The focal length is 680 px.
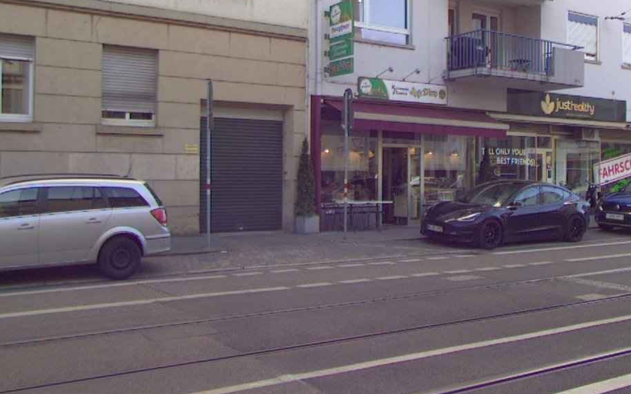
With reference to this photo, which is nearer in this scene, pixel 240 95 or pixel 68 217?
pixel 68 217

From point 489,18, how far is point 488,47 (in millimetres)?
4594

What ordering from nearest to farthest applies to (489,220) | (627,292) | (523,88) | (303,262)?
1. (627,292)
2. (303,262)
3. (489,220)
4. (523,88)

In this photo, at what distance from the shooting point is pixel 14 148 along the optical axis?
43.3ft

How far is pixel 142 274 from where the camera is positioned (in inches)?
414

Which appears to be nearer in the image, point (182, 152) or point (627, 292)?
point (627, 292)

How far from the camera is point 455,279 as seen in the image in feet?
30.4

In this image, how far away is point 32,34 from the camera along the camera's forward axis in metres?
13.3

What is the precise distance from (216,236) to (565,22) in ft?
46.6

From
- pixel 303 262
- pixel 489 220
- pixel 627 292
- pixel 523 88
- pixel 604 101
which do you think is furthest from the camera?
pixel 604 101

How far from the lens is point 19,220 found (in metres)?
9.68

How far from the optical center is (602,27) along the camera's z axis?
22.7 metres

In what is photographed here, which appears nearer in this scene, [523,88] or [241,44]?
[241,44]

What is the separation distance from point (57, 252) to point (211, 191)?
19.6ft

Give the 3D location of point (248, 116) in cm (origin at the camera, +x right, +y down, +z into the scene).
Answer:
(-161, -186, 1620)

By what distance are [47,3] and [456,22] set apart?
12208 mm

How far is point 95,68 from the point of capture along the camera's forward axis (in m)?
13.9

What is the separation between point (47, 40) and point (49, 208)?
4.86m

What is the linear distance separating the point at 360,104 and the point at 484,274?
26.6 ft

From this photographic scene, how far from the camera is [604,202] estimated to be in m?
18.2

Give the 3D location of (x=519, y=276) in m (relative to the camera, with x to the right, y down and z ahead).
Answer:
(2.85, 1.06, 9.46)

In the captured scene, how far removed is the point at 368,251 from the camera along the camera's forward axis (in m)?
13.1

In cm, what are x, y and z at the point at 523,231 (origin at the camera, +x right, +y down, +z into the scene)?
(475, 75, 1533)
